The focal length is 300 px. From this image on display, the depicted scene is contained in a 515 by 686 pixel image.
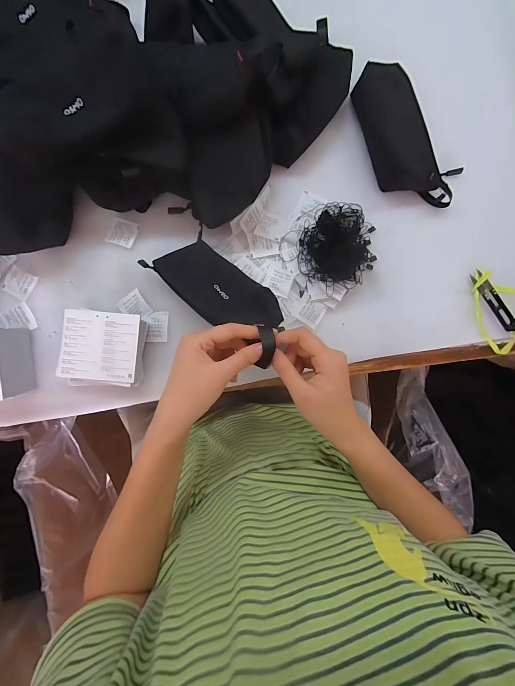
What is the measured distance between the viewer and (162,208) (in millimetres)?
433

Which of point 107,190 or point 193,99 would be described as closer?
point 193,99

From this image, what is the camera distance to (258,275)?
0.427 metres

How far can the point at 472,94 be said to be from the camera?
53.5 cm

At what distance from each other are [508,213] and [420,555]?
531 mm

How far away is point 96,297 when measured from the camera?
1.400 feet

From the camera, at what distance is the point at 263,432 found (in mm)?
404

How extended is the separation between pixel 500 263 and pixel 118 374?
2.040 feet

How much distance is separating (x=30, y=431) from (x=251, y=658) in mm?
603

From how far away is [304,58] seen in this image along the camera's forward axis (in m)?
0.395

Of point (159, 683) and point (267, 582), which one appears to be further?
point (267, 582)

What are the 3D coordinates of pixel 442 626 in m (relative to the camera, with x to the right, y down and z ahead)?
(0.114, 0.175, 0.183)

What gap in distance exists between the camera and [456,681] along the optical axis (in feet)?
0.529

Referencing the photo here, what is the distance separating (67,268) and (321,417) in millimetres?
406

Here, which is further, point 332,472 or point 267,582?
point 332,472

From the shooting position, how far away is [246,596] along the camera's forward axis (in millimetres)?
211

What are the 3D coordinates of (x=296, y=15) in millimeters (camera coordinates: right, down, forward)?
(91, -773, 699)

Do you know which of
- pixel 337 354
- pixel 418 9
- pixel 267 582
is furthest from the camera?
pixel 418 9

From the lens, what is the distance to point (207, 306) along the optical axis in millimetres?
364

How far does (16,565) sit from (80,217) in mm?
1170

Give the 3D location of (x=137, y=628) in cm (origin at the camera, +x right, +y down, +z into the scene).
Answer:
(-9.6, 22.8, 23.6)

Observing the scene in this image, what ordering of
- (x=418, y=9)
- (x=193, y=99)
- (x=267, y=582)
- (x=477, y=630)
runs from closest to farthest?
(x=477, y=630) → (x=267, y=582) → (x=193, y=99) → (x=418, y=9)

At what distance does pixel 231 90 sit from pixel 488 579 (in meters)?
0.554
